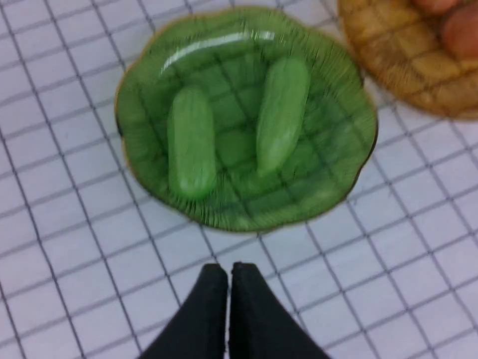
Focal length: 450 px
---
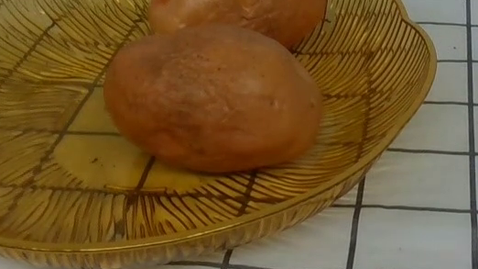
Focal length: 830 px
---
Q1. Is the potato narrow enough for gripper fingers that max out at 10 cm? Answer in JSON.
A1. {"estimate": true}

